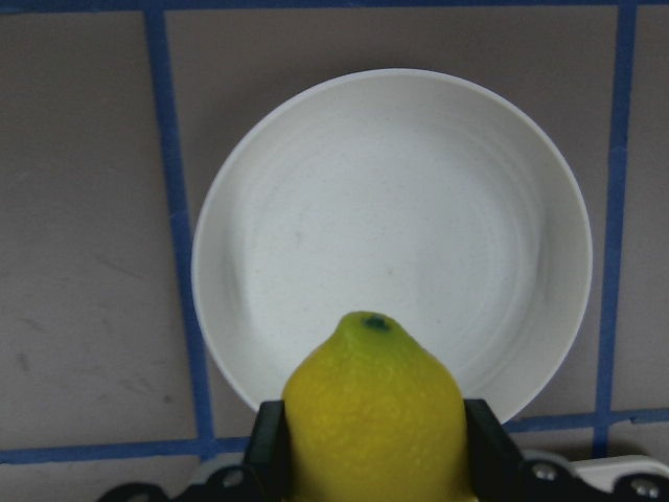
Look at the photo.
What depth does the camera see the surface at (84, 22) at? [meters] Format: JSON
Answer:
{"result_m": 0.226}
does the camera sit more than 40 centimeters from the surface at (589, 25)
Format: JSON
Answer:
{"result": false}
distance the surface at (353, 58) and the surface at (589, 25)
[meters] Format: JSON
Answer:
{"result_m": 0.120}
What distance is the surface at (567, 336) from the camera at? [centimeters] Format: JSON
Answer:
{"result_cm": 25.4}
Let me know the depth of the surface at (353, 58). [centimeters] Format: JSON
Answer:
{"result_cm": 23.7}
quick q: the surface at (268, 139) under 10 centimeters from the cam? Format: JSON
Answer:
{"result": false}
